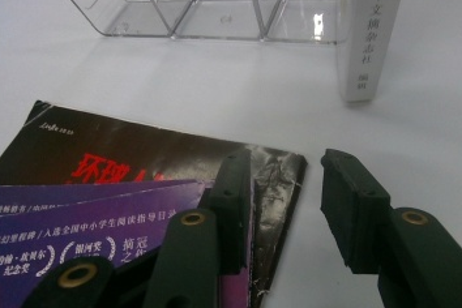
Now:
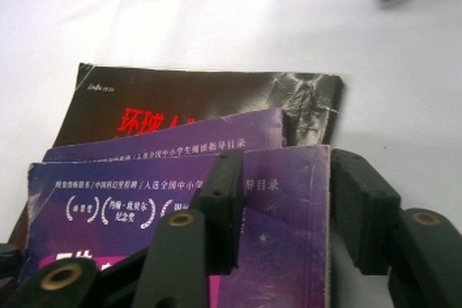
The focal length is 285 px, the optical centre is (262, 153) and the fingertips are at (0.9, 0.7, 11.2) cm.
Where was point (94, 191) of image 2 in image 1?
[34, 241]
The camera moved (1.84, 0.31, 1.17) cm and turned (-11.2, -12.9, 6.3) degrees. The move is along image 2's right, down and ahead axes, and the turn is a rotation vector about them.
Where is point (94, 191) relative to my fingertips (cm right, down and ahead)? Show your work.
Same point in image 1: (34, 241)
Lens distortion: small
Corrected for the turn = (34, 241) rotated by (11.2, 12.9, -6.3) degrees = (137, 192)
Parallax in x = 137 - 94 = 43 px
Pixels from centre = 137 - 262 = -125 px
Depth = (focal length * move right - pixels from centre * move ahead) / parallax = (285 * 1.84 - (-125) * 1.17) / 43 = (524.4 - (-146.25)) / 43 = 670.65 / 43 = 15.6 cm
Right of the camera = (x - centre x) * depth / focal length = (94 - 262) * 15.6 / 285 = -9.2 cm
Down from the camera = (y - centre y) * depth / focal length = (191 - 153) * 15.6 / 285 = 2.1 cm
From the fingertips = (right, down, depth) - fingertips = (-9.2, 2.1, 15.6) - (0.9, 0.7, 11.2) = (-10.1, 1.4, 4.4) cm
Between the fingers? no
